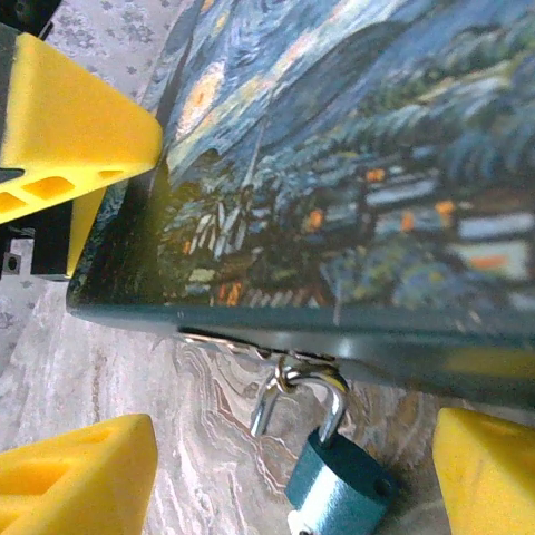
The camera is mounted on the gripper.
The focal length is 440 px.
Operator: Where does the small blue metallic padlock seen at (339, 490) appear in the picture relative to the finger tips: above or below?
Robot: below
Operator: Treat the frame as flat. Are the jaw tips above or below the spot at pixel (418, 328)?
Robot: below
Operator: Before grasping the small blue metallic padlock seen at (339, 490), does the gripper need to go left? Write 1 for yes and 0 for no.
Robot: 0
